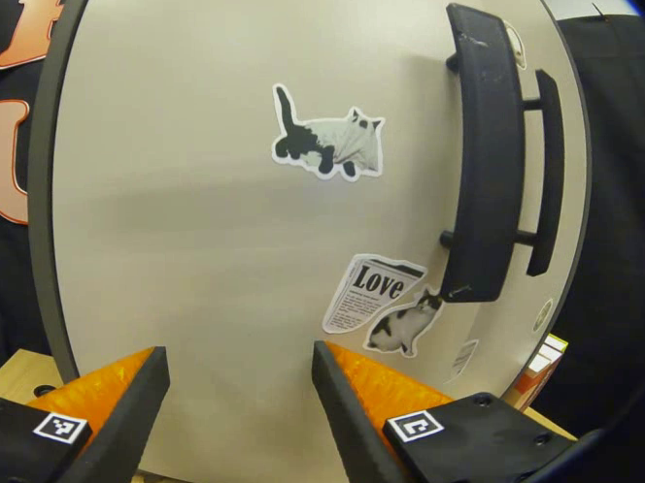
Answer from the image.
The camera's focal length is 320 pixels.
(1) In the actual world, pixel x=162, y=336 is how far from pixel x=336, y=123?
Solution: 16.0 cm.
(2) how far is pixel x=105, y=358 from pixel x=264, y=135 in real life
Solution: 18.0 cm.
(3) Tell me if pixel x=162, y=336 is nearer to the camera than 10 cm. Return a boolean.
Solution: False
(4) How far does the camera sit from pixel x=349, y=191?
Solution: 15.3 cm.
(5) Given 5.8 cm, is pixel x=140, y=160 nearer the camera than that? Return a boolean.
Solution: False
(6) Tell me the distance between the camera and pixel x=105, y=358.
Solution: 14.8 cm.
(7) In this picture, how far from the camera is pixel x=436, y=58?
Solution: 14.5 cm.
